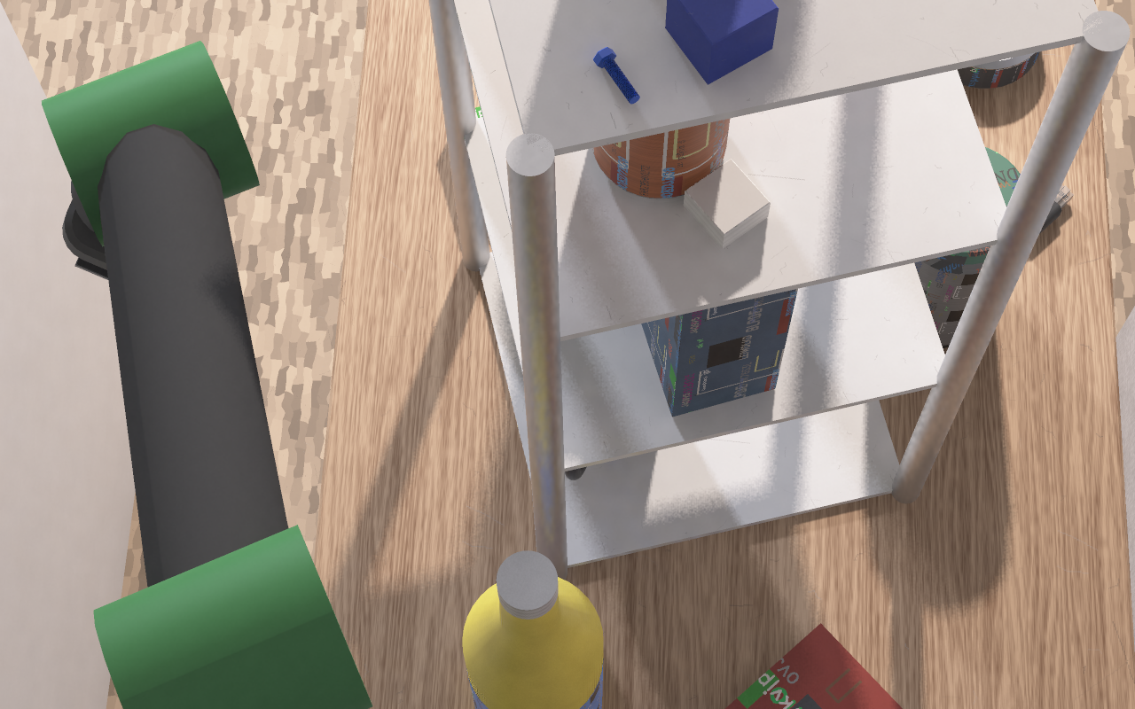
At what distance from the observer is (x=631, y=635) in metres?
1.30

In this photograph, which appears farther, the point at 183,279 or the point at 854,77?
the point at 183,279

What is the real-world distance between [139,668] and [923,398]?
740mm

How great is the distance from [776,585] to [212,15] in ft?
4.36

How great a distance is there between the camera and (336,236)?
7.508ft

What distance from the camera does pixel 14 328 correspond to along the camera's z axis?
1.72 m

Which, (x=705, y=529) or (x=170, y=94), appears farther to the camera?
(x=705, y=529)

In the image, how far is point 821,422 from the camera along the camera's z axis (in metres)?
1.35

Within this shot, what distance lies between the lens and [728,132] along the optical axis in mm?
1013

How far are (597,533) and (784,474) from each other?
0.13 meters

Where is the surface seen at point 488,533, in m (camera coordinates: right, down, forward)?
(-0.051, 0.115, 1.329)

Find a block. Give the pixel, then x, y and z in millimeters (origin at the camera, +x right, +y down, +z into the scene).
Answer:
[726,204], at (75, -71, 980)

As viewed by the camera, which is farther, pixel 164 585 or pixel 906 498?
pixel 906 498

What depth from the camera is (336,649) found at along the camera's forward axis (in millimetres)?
745

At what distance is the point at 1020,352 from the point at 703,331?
39.8cm

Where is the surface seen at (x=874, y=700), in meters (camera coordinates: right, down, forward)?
(0.188, 0.212, 1.266)

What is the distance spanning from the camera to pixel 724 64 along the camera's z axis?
31.64 inches

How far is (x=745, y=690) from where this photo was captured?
1.27m
